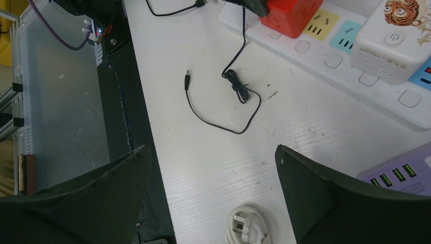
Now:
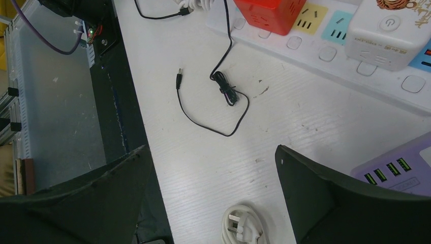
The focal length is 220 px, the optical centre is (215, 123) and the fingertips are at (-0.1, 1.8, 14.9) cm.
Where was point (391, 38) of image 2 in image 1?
[394, 53]
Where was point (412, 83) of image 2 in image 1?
[409, 98]
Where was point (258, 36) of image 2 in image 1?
[270, 36]
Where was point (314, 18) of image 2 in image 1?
[325, 24]
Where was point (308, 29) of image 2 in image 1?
[317, 35]
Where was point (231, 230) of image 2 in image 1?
[236, 230]
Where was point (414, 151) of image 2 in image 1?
[419, 158]
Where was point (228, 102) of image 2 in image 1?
[240, 100]
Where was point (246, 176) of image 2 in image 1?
[252, 178]
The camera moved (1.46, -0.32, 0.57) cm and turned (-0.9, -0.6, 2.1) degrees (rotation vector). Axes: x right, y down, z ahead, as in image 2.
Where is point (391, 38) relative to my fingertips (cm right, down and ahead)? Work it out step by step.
Match in image 1: (394, 53)
Lens distortion: small
With the camera's turn undone = (394, 53) rotated by (0.9, 0.6, -2.1) degrees = (396, 42)
Shift in x = 396 - 391 = 5 px, too small to triangulate
Estimated depth ≈ 17.6 cm
Right of the camera ≈ 14.3 cm
Down from the camera ≈ -6.9 cm
From the fingertips = (right, down, depth) - fingertips = (14.3, -6.9, 17.6) - (-0.1, 1.8, 14.9) = (14.4, -8.7, 2.7) cm
Would the fingertips close on that exact spot? no
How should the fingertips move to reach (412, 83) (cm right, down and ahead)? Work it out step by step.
Match in image 1: (409, 98)
Lens distortion: too large to triangulate
Estimated depth ≈ 21.4 cm
Right of the camera ≈ 19.4 cm
Down from the camera ≈ -4.0 cm
From the fingertips = (right, down, depth) - fingertips = (19.4, -4.0, 21.4) - (-0.1, 1.8, 14.9) = (19.5, -5.8, 6.5) cm
Would the fingertips close on that exact spot? no
